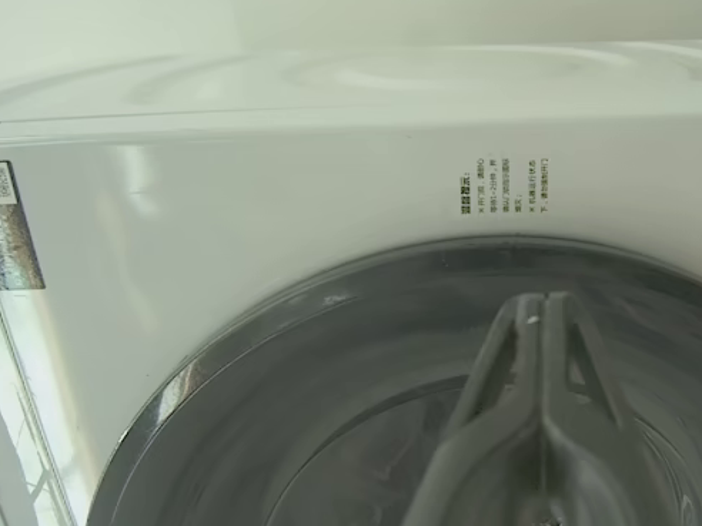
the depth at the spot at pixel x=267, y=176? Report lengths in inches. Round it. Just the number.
16
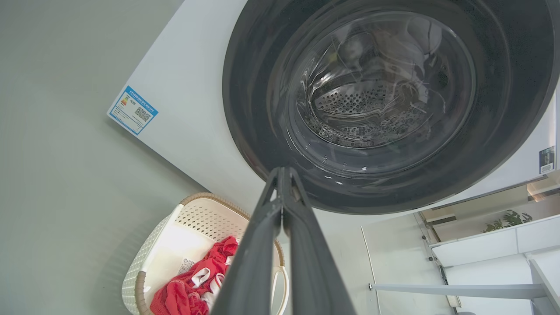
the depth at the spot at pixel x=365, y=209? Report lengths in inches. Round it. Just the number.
19
